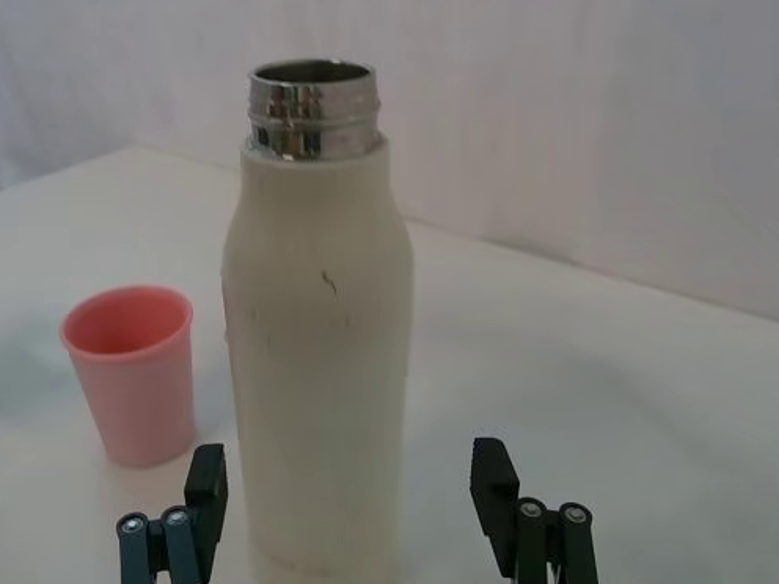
1. Tell me how long the cup lid near (x=131, y=377) is, end to end.
(A) 50.0 cm
(B) 17.0 cm
(C) 9.9 cm
(D) 29.2 cm
C
2. Is the cup lid near (x=131, y=377) small enough across to fit a 10 cm opening?
(A) No
(B) Yes
B
3. Which is nearest the camera out of the cup lid near (x=131, y=377) and the thermos near (x=316, y=347)?
(A) the cup lid
(B) the thermos
B
